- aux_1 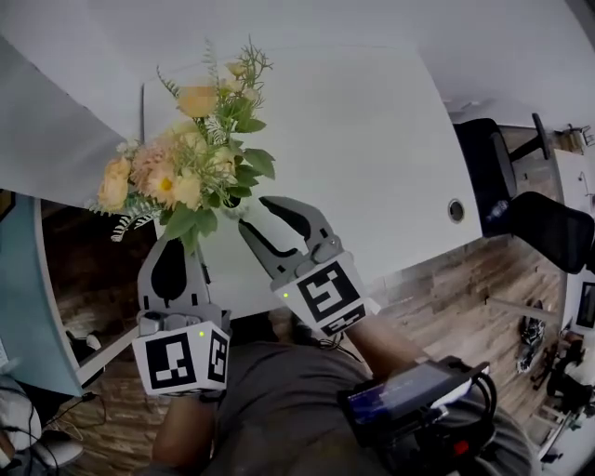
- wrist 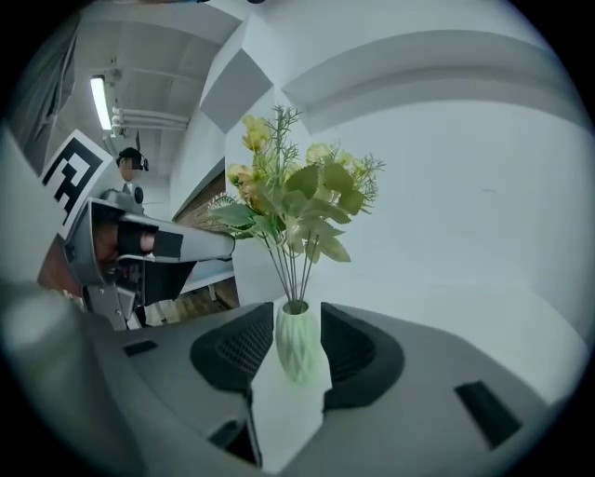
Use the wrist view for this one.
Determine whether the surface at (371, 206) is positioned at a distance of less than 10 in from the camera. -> no
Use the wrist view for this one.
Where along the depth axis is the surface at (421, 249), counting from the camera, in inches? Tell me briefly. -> The depth is 12.7 in.
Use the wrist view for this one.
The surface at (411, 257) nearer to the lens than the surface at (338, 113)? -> yes
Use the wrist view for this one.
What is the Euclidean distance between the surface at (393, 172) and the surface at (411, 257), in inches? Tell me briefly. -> Straight line: 9.9 in.
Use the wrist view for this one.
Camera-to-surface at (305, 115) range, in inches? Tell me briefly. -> 18.1 in, roughly.
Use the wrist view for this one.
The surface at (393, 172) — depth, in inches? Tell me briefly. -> Estimated at 13.4 in.
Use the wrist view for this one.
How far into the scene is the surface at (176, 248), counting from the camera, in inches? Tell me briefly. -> Close to 3.4 in.
